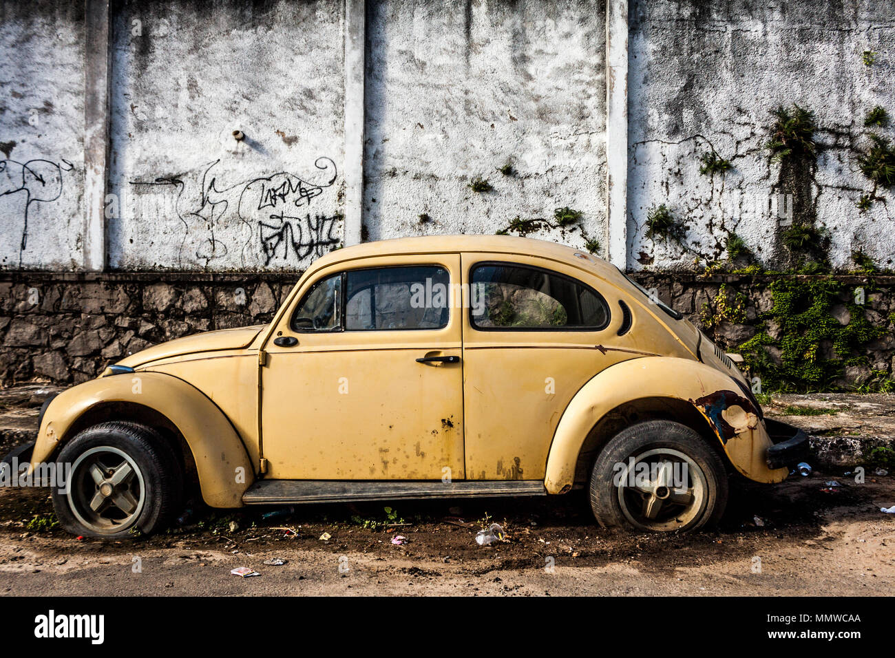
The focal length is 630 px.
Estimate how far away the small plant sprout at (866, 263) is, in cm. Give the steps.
Endpoints: (858, 249), (870, 273)
Actual size ~ 31.7 cm
Apparent size = sqrt((870 - 858)**2 + (273 - 249)**2) = 27 px
Depth = focal length * actual size / apparent size = 630 * 31.7 / 27 = 739.7 cm
